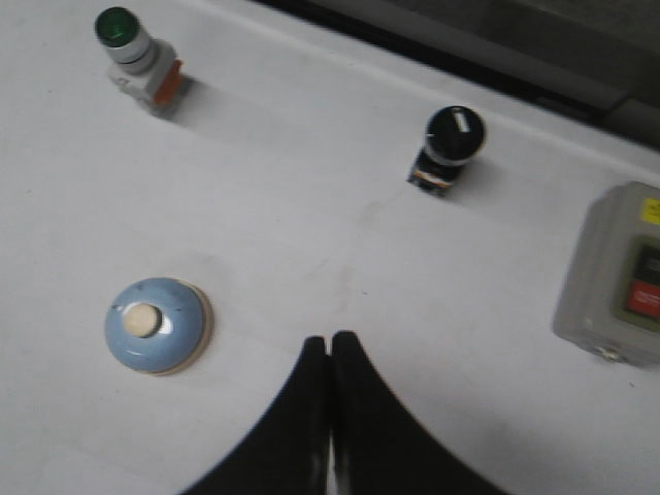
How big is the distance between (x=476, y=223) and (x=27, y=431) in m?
0.321

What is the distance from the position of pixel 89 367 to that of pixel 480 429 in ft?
0.828

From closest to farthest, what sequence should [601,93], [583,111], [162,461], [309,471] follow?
[309,471]
[162,461]
[601,93]
[583,111]

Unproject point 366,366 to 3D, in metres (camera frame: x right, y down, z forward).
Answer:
(0.007, 0.024, 0.095)

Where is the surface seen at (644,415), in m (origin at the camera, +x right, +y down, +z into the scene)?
(0.202, 0.114, 0.325)

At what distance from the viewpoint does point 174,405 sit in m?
0.325

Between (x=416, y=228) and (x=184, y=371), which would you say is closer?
(x=184, y=371)

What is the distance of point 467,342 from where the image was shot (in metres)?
0.335

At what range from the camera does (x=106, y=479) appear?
0.314m

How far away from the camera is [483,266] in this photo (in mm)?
347

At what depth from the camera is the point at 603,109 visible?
1.200ft

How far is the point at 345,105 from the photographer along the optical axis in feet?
1.225

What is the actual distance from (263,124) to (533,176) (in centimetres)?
19.7

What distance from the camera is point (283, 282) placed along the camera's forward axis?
34.4 cm

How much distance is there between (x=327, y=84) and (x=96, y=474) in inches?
11.89

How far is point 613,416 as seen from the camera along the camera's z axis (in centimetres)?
32.5

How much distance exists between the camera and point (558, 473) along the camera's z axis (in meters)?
0.317

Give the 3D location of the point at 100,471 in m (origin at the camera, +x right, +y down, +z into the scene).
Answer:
(-0.139, 0.145, 0.315)

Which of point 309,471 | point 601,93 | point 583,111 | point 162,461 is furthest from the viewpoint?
point 583,111

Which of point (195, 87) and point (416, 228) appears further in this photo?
point (195, 87)

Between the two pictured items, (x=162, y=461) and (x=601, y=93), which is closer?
(x=162, y=461)

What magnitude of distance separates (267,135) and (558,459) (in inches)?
11.29

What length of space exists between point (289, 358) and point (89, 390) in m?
0.128
